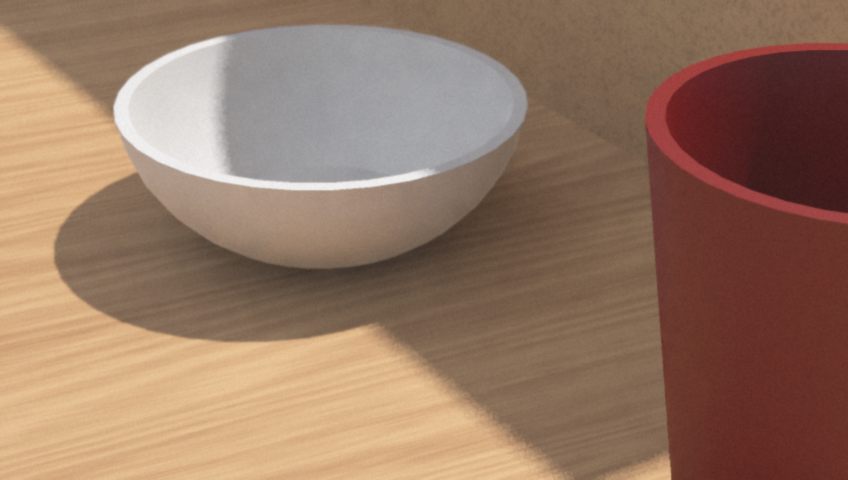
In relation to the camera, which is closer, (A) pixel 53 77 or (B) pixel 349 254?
(B) pixel 349 254

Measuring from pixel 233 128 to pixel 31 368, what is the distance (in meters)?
0.093

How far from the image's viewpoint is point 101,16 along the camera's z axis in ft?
1.730

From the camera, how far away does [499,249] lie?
0.401m

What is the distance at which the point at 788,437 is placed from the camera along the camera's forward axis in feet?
0.866

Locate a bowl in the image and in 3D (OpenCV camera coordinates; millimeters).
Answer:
[321,135], at (-24, -25, 433)

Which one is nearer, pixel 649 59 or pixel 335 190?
pixel 335 190

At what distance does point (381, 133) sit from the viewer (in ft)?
1.414

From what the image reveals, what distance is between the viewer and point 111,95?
476mm

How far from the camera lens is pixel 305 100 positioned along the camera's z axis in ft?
1.424

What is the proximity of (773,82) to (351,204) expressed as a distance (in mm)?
98

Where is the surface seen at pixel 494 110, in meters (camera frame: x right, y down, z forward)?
(0.016, -0.029, 0.409)

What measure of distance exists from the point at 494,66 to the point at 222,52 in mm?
65

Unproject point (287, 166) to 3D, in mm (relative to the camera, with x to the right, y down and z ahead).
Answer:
(-32, -17, 428)

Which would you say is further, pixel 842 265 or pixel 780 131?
pixel 780 131

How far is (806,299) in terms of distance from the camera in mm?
249

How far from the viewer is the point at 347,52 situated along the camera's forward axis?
43.4 centimetres

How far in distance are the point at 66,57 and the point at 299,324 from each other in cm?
16.2
